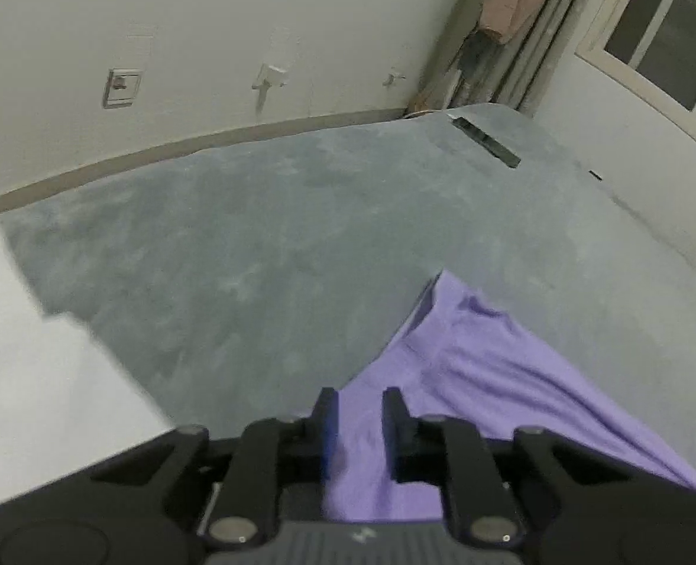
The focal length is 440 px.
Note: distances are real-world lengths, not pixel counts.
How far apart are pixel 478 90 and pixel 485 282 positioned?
2.014m

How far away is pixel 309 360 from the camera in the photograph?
25.1 centimetres

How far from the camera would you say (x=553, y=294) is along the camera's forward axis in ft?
1.517

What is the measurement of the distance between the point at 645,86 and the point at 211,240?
2.479 metres

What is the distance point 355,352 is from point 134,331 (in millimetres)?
133

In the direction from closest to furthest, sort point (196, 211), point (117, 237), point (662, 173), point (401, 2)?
point (117, 237)
point (196, 211)
point (401, 2)
point (662, 173)

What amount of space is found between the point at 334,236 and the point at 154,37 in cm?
82.9

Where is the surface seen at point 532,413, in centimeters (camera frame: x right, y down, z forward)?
(13.5, 9.5, 29.2)

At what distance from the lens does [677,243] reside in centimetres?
194.9

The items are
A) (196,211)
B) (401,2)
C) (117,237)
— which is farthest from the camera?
(401,2)

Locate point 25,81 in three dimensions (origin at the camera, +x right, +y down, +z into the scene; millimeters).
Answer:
(-629, -394, 615)

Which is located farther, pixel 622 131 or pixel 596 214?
pixel 622 131

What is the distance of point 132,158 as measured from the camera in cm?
100.1

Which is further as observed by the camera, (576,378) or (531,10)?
(531,10)

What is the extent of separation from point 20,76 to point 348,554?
94.3 cm

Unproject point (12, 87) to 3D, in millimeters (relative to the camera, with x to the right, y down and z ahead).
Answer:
(-647, -377, 597)

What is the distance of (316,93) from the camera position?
1.532m

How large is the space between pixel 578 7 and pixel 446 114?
1.618 metres

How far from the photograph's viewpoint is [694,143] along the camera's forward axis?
1719 mm

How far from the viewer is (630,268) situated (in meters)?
0.686

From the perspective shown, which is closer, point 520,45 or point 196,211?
point 196,211

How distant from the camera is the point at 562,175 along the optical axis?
982 millimetres

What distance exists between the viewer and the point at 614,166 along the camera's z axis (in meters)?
2.010
